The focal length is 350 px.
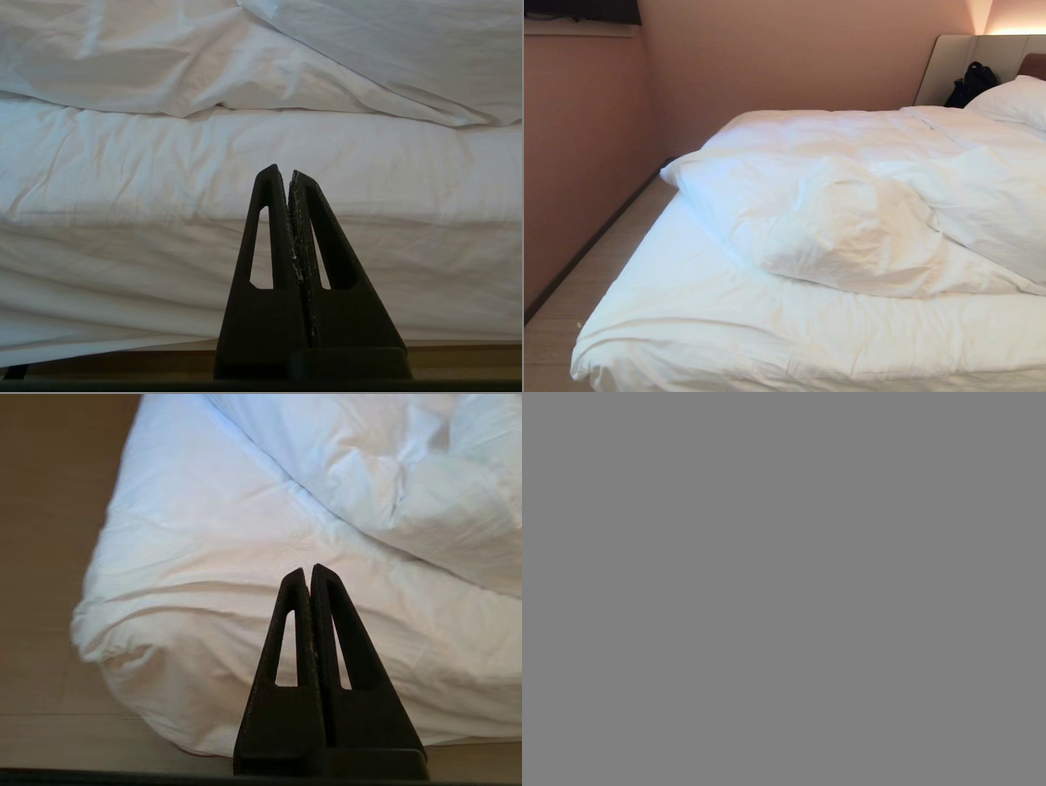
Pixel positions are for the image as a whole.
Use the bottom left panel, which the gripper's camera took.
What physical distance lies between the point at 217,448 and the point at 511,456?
0.399 m

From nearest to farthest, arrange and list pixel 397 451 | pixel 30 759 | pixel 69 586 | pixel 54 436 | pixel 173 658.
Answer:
pixel 173 658 → pixel 397 451 → pixel 30 759 → pixel 69 586 → pixel 54 436

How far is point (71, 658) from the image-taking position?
87.4 cm

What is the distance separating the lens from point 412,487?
44.9 centimetres

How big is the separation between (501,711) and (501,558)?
28.1 cm

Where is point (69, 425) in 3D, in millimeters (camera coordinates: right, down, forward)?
(-699, -603, 1327)

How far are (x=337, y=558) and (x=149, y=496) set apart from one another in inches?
10.29

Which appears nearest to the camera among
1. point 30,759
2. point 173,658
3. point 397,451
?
point 173,658

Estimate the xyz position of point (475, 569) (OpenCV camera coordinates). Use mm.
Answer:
(303, -29, 483)

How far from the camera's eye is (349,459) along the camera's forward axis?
0.493m

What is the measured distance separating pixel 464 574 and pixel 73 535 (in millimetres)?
1029

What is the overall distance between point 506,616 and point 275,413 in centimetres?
46.4

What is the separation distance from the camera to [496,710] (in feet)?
1.838

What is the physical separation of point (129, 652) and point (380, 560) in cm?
35.2

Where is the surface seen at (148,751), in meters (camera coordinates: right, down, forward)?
(-0.252, 0.361, 0.796)

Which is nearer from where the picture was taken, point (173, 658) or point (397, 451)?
point (173, 658)

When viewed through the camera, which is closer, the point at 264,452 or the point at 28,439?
the point at 264,452

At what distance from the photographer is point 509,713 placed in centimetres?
57.7

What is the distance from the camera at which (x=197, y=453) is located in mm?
538

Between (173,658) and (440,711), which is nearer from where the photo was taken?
(173,658)

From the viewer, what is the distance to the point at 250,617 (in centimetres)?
40.6

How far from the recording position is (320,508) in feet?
1.764

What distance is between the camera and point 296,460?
1.729ft
